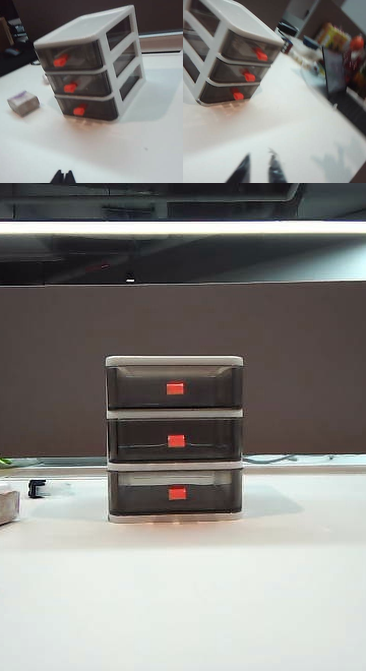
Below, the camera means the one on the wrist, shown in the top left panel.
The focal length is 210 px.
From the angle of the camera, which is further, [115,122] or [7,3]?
[7,3]

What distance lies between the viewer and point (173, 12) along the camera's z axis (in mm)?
626

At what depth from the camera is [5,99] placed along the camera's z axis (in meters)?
0.608

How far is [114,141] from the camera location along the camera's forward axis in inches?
13.05

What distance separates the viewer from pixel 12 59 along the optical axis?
0.896m

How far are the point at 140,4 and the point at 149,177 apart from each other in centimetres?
55.8

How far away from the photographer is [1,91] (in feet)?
2.214

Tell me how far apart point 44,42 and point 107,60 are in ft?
0.365

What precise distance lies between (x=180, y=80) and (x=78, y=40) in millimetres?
244

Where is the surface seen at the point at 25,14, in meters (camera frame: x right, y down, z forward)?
(-0.312, -0.361, 0.994)

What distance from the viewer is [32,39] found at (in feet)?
3.515

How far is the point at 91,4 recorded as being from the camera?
766mm

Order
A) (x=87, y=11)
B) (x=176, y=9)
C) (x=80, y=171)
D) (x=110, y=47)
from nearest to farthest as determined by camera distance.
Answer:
1. (x=80, y=171)
2. (x=110, y=47)
3. (x=176, y=9)
4. (x=87, y=11)

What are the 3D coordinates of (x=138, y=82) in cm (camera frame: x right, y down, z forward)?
(10.0, -1.8, 44.7)

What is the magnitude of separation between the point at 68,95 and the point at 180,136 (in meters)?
0.198

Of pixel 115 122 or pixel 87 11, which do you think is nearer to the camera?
pixel 115 122

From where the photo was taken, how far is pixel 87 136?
14.21 inches

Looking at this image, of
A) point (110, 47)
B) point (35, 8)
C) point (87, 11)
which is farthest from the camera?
point (35, 8)

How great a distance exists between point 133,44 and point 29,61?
55.2 centimetres

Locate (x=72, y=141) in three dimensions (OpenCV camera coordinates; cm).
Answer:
(-3.3, 8.7, 36.0)

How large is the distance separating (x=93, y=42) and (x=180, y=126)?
0.182 metres

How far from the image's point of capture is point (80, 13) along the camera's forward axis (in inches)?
32.02

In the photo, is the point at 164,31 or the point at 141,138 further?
the point at 164,31
